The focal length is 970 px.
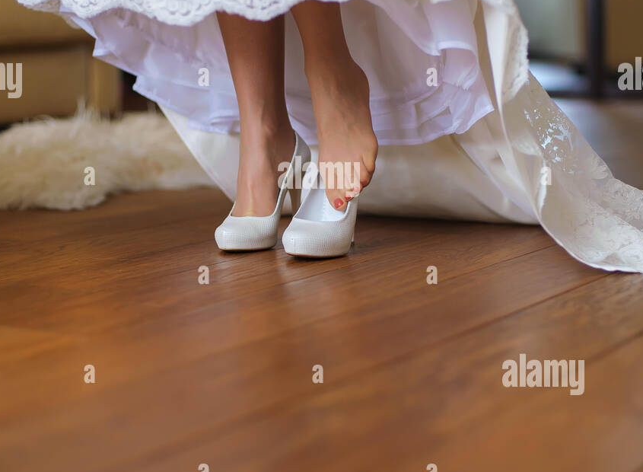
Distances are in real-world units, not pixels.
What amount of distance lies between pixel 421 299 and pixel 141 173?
111cm

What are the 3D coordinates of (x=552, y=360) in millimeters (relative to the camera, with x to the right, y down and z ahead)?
(198, 106, 834)

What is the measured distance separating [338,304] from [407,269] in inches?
7.3

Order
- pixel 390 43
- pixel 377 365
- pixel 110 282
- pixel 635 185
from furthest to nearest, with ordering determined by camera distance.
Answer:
pixel 635 185, pixel 390 43, pixel 110 282, pixel 377 365

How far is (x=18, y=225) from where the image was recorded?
1.57m

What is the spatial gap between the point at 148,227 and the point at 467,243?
0.51 m

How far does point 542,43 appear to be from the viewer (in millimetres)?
7883

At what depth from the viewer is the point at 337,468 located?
64cm

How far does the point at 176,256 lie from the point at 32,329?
0.37 m

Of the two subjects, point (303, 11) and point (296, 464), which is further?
point (303, 11)

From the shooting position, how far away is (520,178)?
4.18 ft

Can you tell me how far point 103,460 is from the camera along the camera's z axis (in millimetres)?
655

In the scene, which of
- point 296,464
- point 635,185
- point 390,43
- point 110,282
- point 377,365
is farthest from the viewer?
point 635,185

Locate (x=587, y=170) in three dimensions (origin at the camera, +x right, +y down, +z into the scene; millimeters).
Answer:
(369, -90, 1346)

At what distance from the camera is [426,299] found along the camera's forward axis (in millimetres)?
1054

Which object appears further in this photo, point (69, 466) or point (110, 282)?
point (110, 282)

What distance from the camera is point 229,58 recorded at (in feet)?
4.29

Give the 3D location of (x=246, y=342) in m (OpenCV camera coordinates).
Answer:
(-0.07, 0.10, 0.91)

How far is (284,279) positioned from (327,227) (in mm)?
123

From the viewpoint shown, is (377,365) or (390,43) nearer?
(377,365)

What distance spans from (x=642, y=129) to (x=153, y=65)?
6.64ft

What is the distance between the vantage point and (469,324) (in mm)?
956

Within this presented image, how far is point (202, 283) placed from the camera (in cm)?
115
